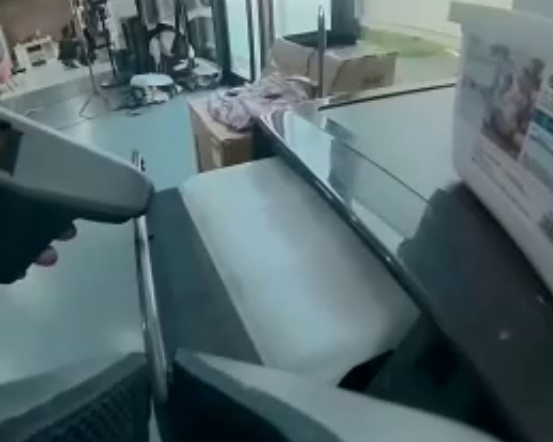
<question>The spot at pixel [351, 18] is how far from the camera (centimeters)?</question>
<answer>146.9</answer>
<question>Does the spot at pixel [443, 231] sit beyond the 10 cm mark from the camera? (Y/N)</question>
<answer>Y</answer>
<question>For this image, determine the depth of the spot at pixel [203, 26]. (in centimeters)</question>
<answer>281.1</answer>
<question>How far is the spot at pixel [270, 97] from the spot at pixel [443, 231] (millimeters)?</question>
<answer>1185</answer>
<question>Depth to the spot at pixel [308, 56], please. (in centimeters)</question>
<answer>119.0</answer>
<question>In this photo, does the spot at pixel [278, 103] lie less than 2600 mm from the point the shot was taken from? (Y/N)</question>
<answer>Y</answer>
